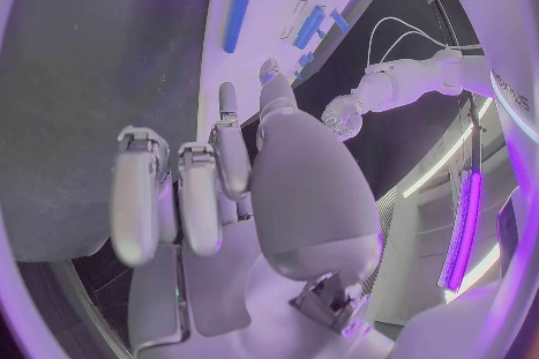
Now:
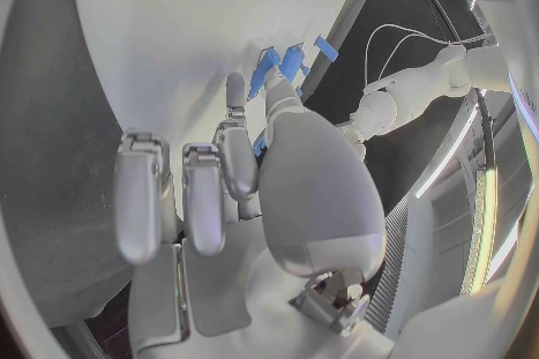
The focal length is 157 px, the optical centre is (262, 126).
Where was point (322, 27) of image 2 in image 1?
[338, 2]
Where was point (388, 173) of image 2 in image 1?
[379, 161]
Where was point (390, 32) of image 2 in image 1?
[395, 25]
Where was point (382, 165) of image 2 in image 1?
[375, 152]
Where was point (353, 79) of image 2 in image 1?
[357, 62]
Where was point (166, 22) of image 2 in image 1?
out of view
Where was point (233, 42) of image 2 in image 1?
out of view
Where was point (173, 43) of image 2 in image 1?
out of view
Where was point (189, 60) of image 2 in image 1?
out of view
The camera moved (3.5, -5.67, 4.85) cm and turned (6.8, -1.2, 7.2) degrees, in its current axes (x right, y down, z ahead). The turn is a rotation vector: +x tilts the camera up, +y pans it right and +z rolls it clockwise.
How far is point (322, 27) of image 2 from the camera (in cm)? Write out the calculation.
Match in image 1: (338, 2)
Lens distortion: too large to triangulate
Depth by eye: about 24.9 cm
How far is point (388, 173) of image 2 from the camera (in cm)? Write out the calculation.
Match in image 1: (379, 161)
Lens distortion: too large to triangulate
Depth by eye: about 82.8 cm
